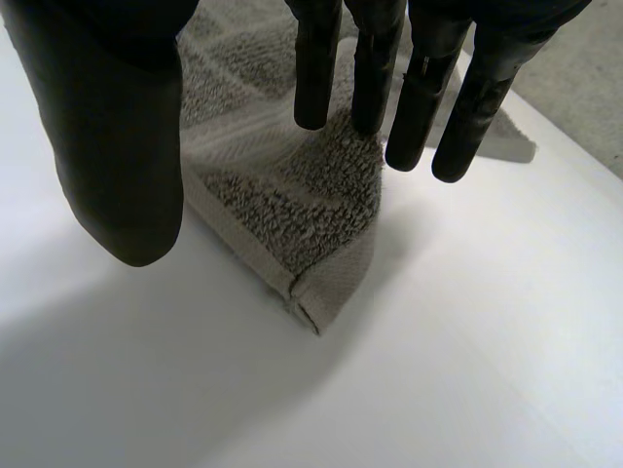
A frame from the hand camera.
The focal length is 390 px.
Question: Which one's further back, the spot at pixel (594, 217) or the spot at pixel (530, 136)?
Answer: The spot at pixel (530, 136)

Question: At what distance from the camera does the spot at pixel (580, 25) appear in meters?
Answer: Approx. 0.517 metres

Question: How distant is the spot at pixel (573, 172) from the spot at pixel (594, 217) in meters?
Answer: Approx. 0.083 metres

Question: How far into the scene is the spot at pixel (610, 126), counting from the camera in meters?
Answer: Approx. 0.532 metres

Question: depth of the spot at pixel (581, 35)
Answer in meters.
Answer: Approx. 0.520 metres

Question: For this image, determine the depth of the spot at pixel (573, 172). Answer in meters.
Answer: Approx. 0.495 metres

Question: Tell me how far into the scene the spot at pixel (620, 152) sits, measured from the camera. Answer in meters.
Answer: Approx. 0.534 metres

